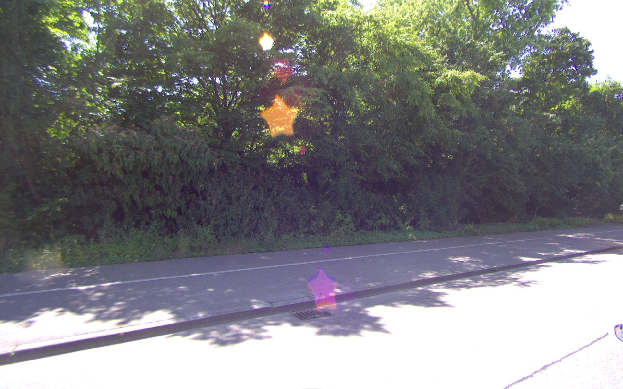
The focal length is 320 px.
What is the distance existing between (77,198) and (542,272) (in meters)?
11.9

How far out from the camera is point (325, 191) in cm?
1220

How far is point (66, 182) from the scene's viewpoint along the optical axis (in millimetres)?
8898

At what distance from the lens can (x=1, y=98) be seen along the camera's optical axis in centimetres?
703

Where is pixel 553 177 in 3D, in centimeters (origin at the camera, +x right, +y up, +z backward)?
(1543, 117, -2056)

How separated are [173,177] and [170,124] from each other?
1638mm

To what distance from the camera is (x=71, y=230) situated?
364 inches

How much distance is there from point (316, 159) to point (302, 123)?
2037 millimetres

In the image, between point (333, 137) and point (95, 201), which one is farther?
point (333, 137)

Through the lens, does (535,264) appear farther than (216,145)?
No

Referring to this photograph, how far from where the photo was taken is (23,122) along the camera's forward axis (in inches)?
298

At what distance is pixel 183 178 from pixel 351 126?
635cm

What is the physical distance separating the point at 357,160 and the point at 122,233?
31.5 ft

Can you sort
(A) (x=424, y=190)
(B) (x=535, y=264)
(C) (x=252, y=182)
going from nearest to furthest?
(B) (x=535, y=264) → (C) (x=252, y=182) → (A) (x=424, y=190)

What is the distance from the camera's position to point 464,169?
1700cm

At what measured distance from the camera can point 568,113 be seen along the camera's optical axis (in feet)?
77.7

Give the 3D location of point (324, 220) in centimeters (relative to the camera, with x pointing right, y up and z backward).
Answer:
(39, -83, -1175)

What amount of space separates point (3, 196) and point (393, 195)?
42.4 ft

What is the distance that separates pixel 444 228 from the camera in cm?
1406

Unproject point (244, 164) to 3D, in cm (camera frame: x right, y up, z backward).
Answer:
(-287, 130, -1323)

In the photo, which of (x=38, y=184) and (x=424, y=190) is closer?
(x=38, y=184)

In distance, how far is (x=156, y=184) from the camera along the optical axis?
10.6 metres

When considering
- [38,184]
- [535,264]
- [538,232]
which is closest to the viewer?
[535,264]
